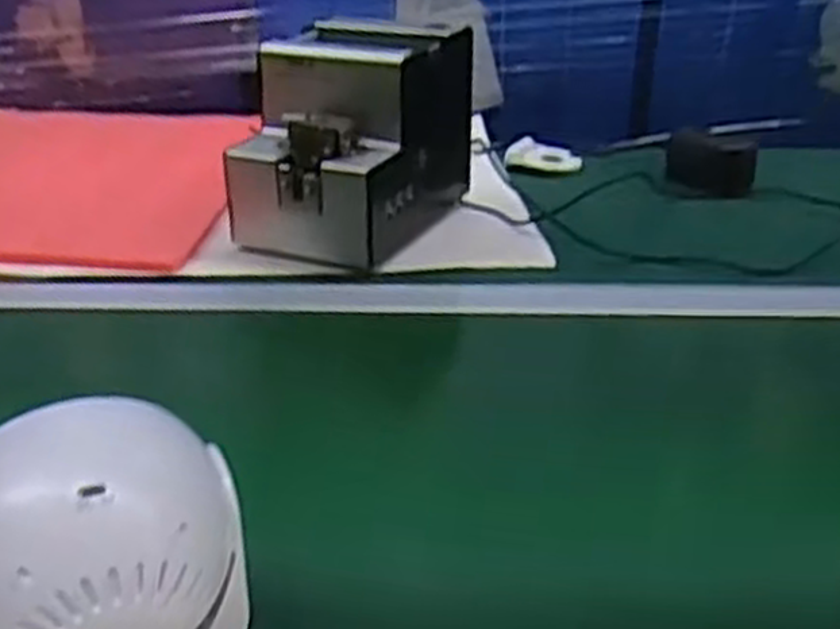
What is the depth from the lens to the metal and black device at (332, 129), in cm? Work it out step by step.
Edge pixels: (343, 18), (343, 269)
Actual size parallel to the image plane ≈ 19.9 cm
Size in the image = 269 - 18 = 251 px
Focal length ≈ 1070 px
Depth = focal length · actual size / size in the image = 1070 · 19.9 / 251 = 84.8 cm
